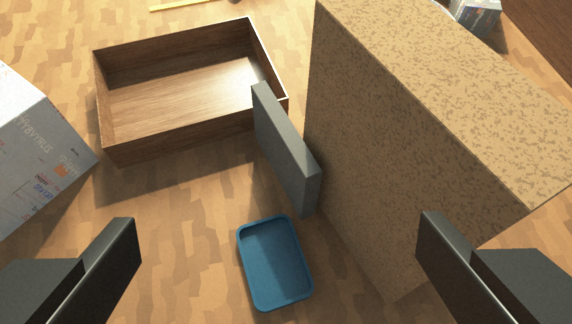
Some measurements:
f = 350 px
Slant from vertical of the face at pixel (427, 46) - 90°
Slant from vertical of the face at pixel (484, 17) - 0°
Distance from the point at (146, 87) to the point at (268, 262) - 0.32 meters
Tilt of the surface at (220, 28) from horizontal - 90°
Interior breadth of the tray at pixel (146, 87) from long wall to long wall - 0.17 meters
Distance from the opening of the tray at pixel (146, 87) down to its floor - 0.05 meters
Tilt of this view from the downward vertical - 31°
